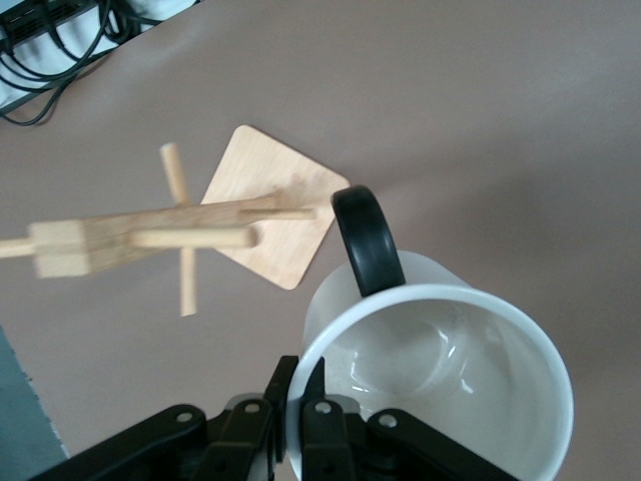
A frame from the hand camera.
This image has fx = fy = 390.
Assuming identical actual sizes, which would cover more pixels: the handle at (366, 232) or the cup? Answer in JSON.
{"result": "the handle"}

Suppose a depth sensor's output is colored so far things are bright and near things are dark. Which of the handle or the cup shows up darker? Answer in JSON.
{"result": "the handle"}

